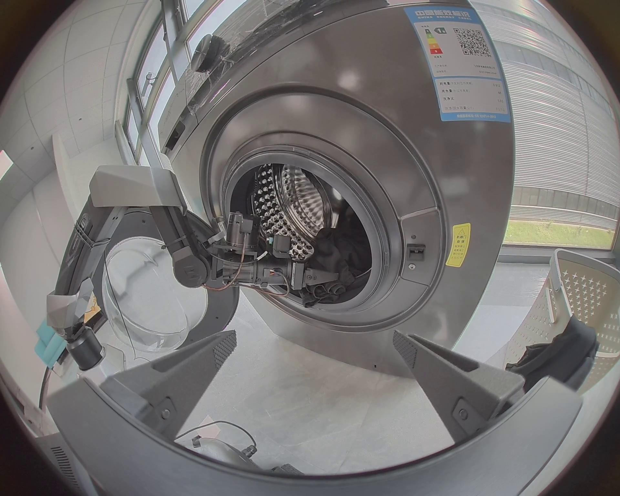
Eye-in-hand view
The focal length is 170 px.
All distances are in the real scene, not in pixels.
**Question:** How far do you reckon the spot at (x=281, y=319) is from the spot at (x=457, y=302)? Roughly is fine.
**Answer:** Best guess: 46 cm.

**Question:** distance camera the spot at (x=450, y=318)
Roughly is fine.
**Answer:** 20 cm, roughly.

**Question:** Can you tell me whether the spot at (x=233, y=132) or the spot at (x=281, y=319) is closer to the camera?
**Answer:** The spot at (x=233, y=132) is nearer the lens.

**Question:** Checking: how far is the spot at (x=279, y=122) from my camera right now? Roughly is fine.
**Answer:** The camera is 17 cm from the spot at (x=279, y=122).

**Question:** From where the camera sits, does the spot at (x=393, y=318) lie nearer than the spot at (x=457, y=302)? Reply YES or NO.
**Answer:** NO

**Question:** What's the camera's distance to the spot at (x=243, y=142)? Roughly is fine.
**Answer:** Estimated at 20 cm.

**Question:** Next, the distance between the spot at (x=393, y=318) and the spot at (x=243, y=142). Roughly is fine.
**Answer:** About 36 cm, straight-line.

